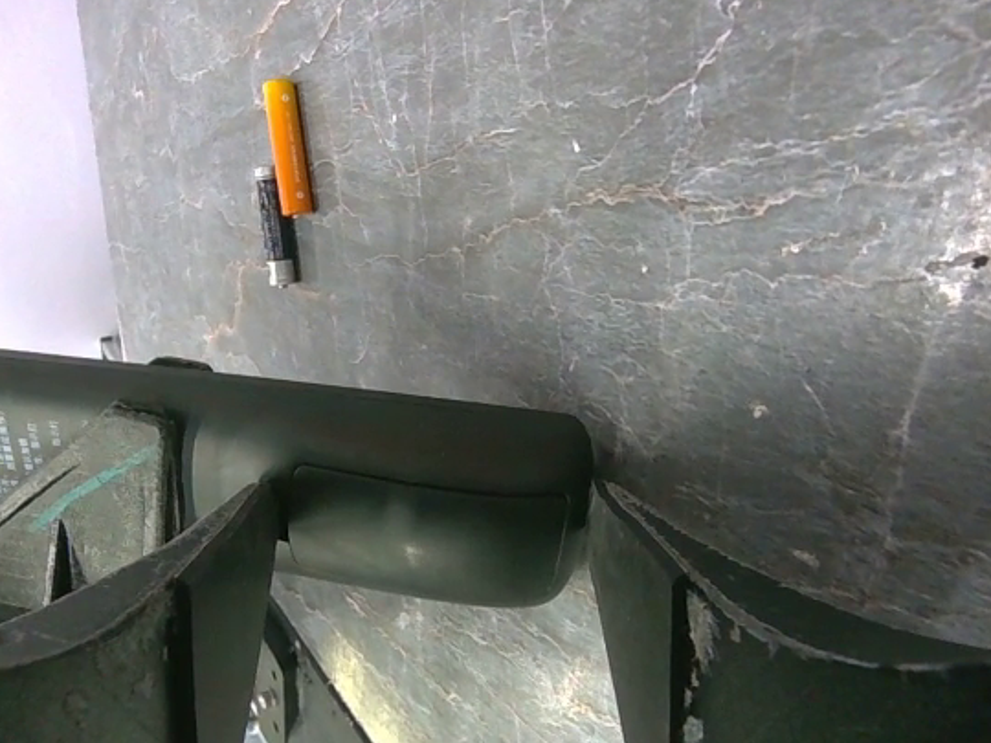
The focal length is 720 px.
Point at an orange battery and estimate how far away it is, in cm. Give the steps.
Pixel: (283, 114)
Edges: (277, 79), (298, 213)
Span in pixels = sqrt((298 - 277)^2 + (213 - 79)^2) = 136 px
Physical span ≈ 4.2 cm
Distance from the camera = focal length * physical span / span in pixels = 720 * 4.2 / 136 = 22.2 cm
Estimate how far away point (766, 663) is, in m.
0.065
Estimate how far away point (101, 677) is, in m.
0.066
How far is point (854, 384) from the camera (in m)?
0.108
